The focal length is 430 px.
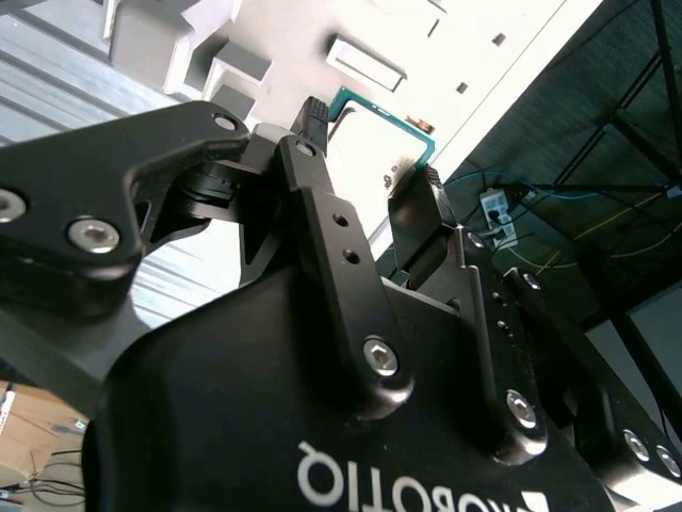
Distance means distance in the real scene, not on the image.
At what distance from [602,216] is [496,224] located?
0.326 meters

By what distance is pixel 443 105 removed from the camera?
32.7cm

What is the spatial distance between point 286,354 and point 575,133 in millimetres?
1346

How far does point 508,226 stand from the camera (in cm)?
136.0

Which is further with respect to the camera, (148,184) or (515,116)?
(515,116)

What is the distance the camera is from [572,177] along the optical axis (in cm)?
126.1

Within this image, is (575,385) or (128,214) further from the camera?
(575,385)

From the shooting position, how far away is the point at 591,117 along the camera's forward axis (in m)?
1.145

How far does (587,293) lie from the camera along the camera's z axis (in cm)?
153.9

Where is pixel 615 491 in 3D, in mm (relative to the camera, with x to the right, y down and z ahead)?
(58, 49, 87)

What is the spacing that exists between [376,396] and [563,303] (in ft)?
5.704

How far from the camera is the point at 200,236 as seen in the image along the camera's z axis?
0.425 metres

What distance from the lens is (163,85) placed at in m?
0.182

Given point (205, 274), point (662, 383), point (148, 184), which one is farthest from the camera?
point (662, 383)

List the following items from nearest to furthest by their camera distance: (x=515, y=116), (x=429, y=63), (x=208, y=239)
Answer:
1. (x=429, y=63)
2. (x=208, y=239)
3. (x=515, y=116)

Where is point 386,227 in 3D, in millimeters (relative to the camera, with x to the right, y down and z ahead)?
(46, -26, 405)

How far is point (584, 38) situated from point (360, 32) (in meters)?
1.006

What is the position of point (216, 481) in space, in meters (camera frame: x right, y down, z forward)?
(-0.015, 0.027, 0.051)

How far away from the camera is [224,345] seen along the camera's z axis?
6.5 centimetres

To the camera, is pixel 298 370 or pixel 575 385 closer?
pixel 298 370

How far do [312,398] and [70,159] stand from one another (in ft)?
0.190

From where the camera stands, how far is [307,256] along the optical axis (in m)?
0.085

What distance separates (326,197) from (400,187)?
7.4 centimetres
